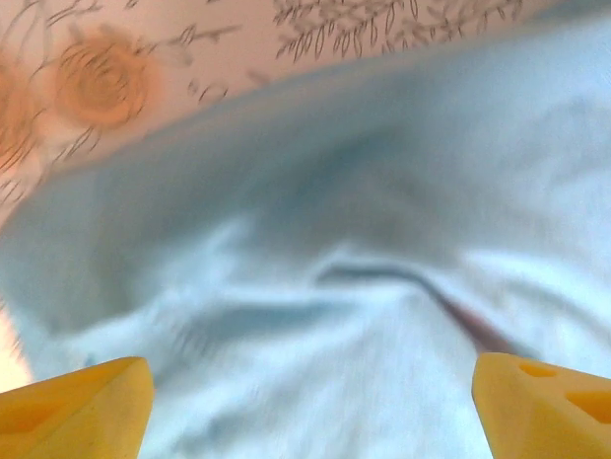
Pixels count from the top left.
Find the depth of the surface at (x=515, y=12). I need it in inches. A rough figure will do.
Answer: 5 inches
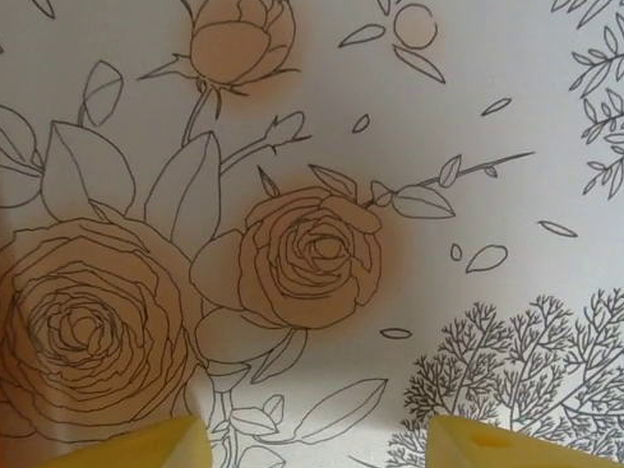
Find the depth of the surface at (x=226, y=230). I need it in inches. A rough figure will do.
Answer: 3 inches
